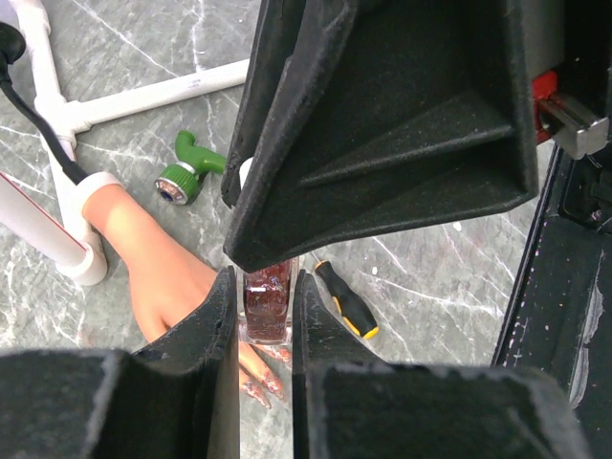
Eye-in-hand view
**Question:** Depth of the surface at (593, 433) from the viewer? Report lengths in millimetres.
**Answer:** 368 millimetres

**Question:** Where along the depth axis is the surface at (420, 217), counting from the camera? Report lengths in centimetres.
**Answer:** 10.5 centimetres

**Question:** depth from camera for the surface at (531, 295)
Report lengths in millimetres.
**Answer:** 421 millimetres

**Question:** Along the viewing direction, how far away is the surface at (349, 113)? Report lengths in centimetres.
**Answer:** 8.9 centimetres

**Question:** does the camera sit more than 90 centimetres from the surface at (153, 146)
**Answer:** no

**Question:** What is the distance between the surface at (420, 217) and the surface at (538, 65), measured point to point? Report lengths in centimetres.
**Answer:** 4.1 centimetres

